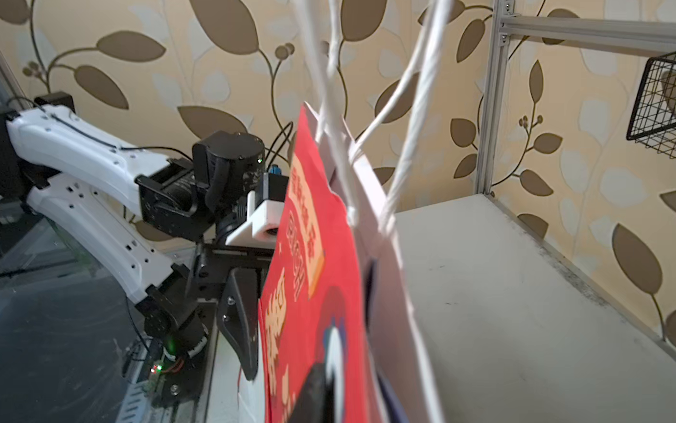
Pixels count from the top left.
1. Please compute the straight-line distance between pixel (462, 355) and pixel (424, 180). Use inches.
~19.4 inches
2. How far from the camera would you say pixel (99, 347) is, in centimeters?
Estimated at 63.7 centimeters.
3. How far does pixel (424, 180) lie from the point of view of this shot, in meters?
0.901 meters.
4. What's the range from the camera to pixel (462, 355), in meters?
The depth is 0.514 meters.
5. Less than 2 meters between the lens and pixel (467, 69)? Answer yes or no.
yes
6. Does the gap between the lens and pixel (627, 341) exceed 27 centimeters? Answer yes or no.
yes
